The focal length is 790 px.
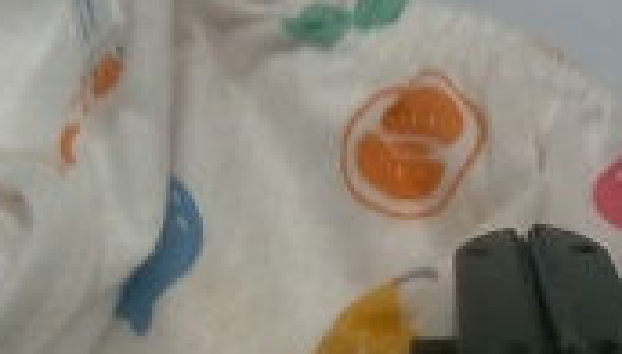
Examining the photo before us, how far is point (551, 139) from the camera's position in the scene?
0.134m

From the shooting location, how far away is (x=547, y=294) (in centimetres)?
8.8

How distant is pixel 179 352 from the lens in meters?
0.119

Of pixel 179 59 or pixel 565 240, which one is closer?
pixel 565 240

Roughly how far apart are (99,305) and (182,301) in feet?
0.041

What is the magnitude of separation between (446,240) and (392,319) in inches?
0.81

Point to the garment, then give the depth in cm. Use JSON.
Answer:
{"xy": [233, 178], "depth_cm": 14.0}

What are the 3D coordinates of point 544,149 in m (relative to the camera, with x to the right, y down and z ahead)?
(0.041, -0.005, 0.133)

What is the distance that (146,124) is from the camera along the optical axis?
13.2 cm

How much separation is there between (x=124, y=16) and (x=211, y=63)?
0.77 inches

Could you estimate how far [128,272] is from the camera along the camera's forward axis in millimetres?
119

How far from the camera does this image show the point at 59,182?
4.68 inches

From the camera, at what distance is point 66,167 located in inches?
5.00

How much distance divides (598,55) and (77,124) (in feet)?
0.339

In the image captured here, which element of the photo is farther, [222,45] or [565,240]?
[222,45]

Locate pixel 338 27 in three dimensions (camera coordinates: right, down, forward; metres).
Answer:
(0.006, -0.029, 0.157)

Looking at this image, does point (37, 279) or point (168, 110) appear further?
point (168, 110)

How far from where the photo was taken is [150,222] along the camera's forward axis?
0.123 metres
